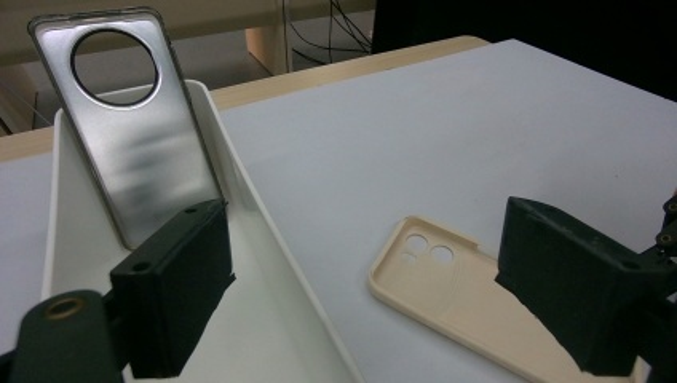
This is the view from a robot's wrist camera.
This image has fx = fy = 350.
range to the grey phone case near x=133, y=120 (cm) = 25.0
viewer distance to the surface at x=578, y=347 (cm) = 7.4
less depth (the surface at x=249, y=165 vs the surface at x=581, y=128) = surface at x=249, y=165
